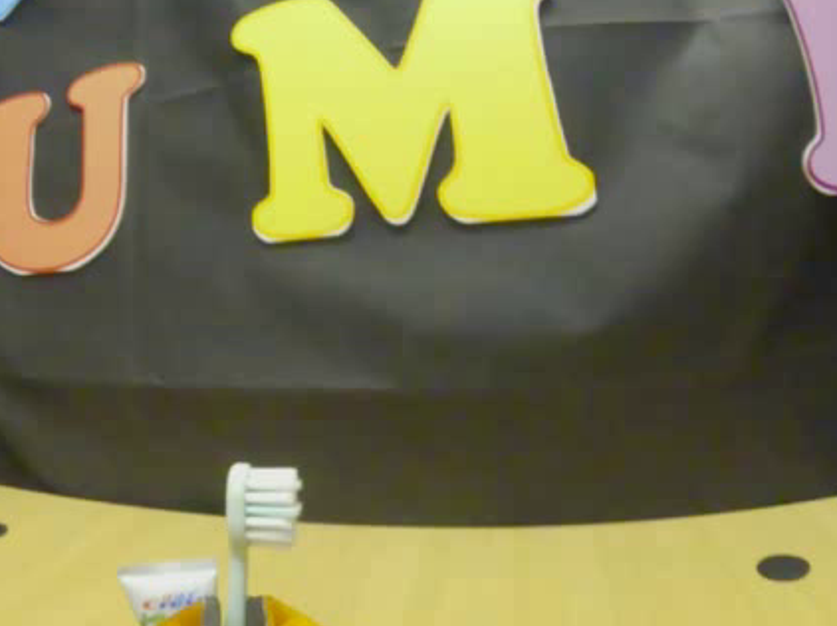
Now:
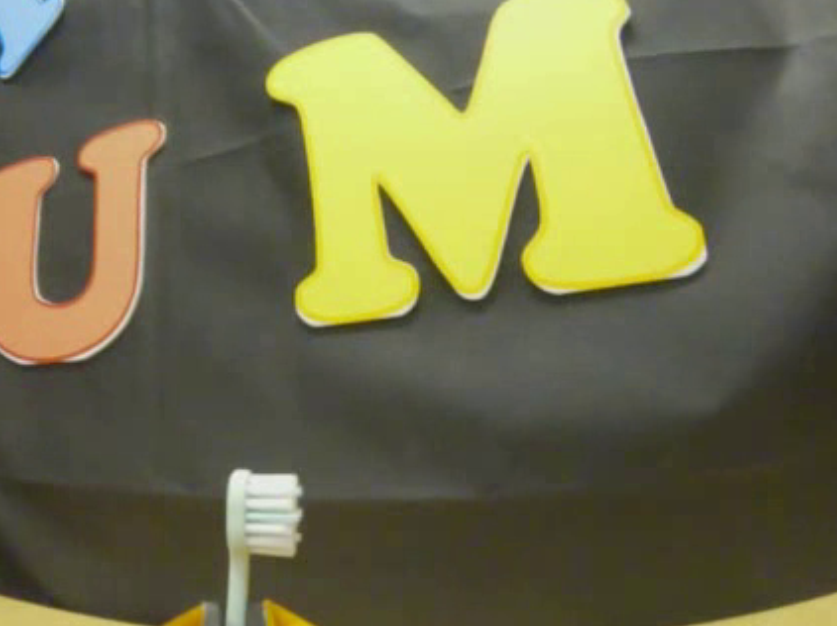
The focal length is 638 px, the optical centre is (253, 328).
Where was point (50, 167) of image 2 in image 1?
[42, 102]
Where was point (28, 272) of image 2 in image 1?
[24, 194]
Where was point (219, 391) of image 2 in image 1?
[188, 296]
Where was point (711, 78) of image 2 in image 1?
[618, 47]
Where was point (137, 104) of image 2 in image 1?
[120, 47]
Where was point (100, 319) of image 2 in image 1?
[87, 235]
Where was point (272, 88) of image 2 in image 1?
[236, 40]
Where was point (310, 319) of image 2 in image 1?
[264, 236]
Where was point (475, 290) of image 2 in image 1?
[399, 216]
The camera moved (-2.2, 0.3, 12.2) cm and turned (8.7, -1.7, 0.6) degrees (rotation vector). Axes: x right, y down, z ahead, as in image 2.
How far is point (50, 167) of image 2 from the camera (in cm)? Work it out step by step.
Match in image 1: (42, 102)
Lens distortion: too large to triangulate
Depth ≈ 79.8 cm
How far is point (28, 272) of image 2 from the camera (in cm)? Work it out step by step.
Match in image 1: (24, 194)
Lens distortion: too large to triangulate
Depth ≈ 78.0 cm
